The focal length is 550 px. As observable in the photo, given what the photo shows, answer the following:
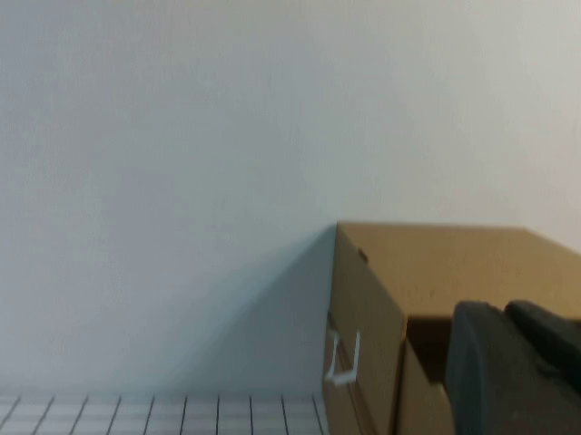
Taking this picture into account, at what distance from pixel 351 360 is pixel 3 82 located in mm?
554

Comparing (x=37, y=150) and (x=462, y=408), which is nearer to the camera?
(x=462, y=408)

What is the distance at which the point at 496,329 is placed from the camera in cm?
10.1

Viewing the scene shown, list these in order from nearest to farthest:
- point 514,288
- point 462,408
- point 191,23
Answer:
1. point 462,408
2. point 514,288
3. point 191,23

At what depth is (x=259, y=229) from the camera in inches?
30.30

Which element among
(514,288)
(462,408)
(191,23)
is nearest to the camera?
(462,408)

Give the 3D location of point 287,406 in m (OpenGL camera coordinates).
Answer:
(-0.008, -0.280, -0.845)

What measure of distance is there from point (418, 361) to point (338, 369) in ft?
0.93

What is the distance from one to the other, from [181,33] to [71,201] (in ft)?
0.87

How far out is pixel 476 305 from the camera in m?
0.11

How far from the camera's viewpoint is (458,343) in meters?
0.11

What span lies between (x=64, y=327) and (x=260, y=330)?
0.28 meters

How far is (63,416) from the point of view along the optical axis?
80.8cm

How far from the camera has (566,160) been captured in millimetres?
771

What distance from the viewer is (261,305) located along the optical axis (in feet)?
2.63

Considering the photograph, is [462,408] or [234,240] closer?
[462,408]

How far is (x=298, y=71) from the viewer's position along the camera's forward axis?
0.71 meters

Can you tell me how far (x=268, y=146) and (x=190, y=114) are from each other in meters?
0.11

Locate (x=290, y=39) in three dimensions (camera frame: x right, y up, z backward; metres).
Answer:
(-0.002, 0.233, -0.703)

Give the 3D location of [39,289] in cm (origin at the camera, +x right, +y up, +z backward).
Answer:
(-35.4, -9.4, -77.9)

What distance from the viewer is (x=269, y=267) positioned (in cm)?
78.6

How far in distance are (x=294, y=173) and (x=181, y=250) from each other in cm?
19.2
